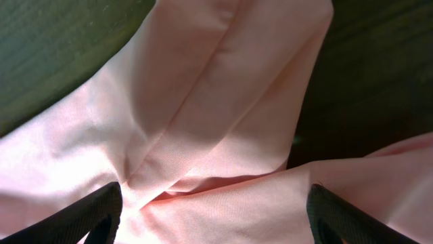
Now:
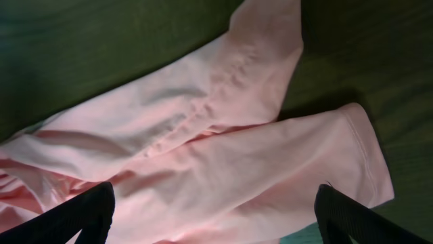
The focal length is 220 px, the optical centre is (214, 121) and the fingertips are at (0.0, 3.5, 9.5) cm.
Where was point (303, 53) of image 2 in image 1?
[332, 24]
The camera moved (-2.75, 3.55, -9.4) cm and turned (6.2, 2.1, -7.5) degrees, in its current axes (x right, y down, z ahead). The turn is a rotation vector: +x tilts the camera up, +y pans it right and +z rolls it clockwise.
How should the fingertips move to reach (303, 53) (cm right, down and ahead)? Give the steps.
In image 1: (332, 24)
Lens distortion: small
With the camera's turn undone = (332, 24) rotated by (-6.2, -2.1, 7.5) degrees = (327, 67)
Parallax in x = 327 - 303 = 24 px
Pixels from centre = 327 - 214 = 113 px
Depth = (focal length * move right - pixels from centre * move ahead) / parallax = (220 * (-2.75) - 113 * (-9.4)) / 24 = (-605 - (-1062.2)) / 24 = 457.2 / 24 = 19.1 cm
Right of the camera = (x - centre x) * depth / focal length = (303 - 214) * 19.1 / 220 = 7.7 cm
Down from the camera = (y - centre y) * depth / focal length = (53 - 121) * 19.1 / 220 = -5.9 cm
Offset = (right, down, depth) - fingertips = (7.7, -5.9, 19.1) - (0.0, 3.5, 9.5) = (7.7, -9.4, 9.6) cm
If I closed now, would that point be between the fingertips? no
